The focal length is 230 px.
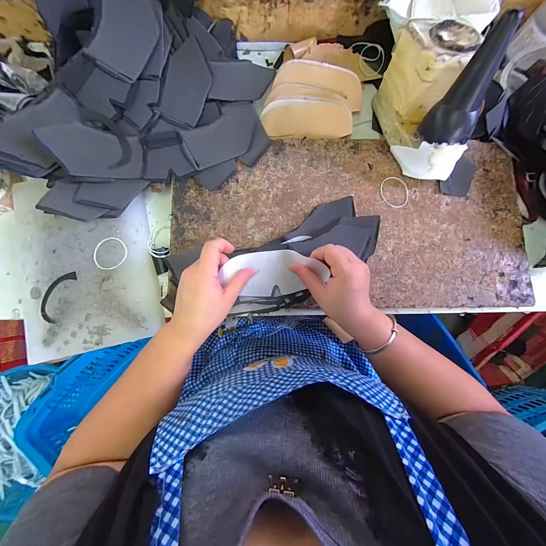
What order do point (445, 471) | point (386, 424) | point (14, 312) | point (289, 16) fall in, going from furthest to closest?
point (289, 16)
point (14, 312)
point (386, 424)
point (445, 471)

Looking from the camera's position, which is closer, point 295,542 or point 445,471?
point 295,542

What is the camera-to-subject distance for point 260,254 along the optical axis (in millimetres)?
326

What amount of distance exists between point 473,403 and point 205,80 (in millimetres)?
598

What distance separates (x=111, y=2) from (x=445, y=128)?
50.5 centimetres

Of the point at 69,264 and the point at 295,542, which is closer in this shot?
the point at 295,542

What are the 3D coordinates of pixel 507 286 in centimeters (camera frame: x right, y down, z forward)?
(38.9, 2.2, 38.8)

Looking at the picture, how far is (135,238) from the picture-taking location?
1.240ft

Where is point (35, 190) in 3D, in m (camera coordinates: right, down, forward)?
(-0.406, -0.141, 0.399)

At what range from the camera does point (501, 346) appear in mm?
686

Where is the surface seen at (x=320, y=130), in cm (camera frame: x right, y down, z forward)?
(8.5, -25.5, 41.9)

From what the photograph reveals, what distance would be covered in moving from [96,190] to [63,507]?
0.37m

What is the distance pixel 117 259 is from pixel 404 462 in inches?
16.81

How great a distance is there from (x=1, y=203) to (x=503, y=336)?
1.18 m

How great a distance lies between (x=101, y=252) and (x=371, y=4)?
2.044ft

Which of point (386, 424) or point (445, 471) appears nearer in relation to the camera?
point (445, 471)

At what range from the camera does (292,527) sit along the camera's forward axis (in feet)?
0.50

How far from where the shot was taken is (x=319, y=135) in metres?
0.42

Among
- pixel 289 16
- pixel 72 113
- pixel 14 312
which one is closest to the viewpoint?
pixel 72 113

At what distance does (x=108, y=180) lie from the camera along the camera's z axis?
0.36 meters

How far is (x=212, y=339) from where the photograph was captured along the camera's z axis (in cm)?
44.8

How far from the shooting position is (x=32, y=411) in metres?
0.61

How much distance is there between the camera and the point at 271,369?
270 mm
